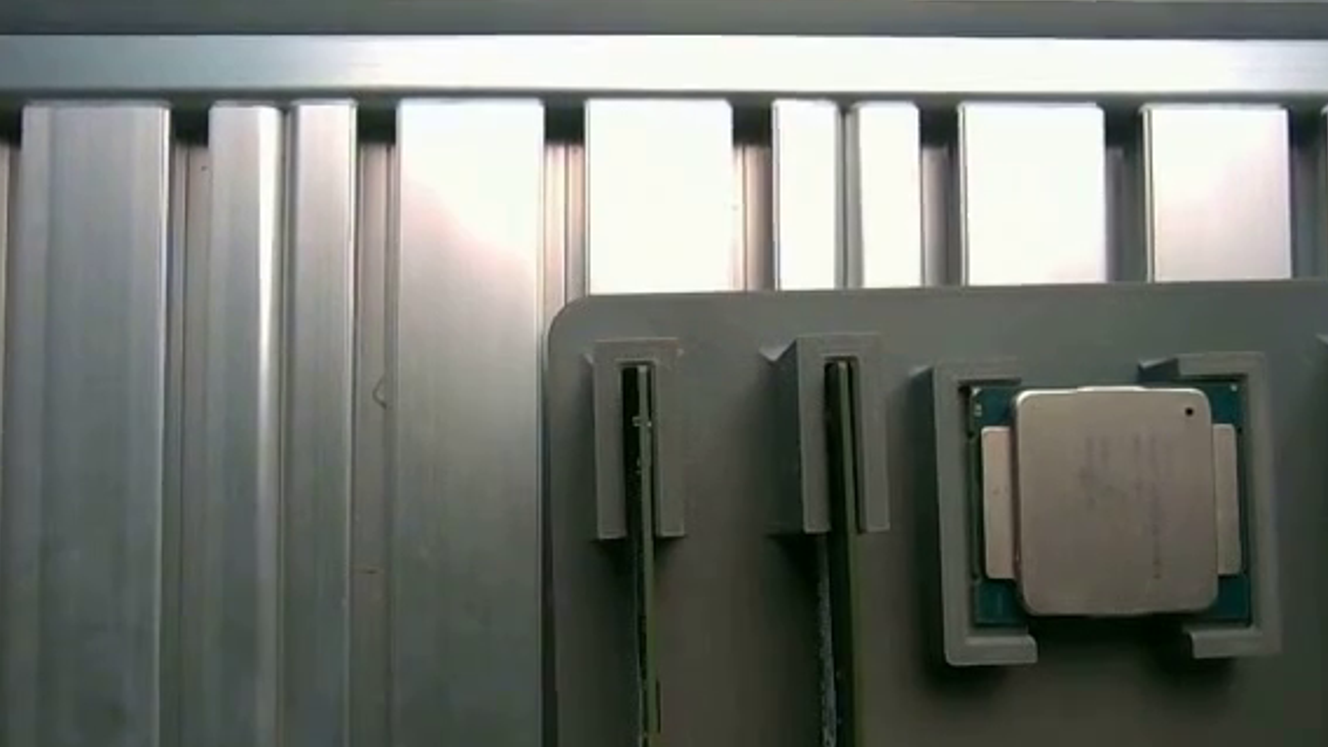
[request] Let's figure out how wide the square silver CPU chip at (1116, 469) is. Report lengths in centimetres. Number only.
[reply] 3.8
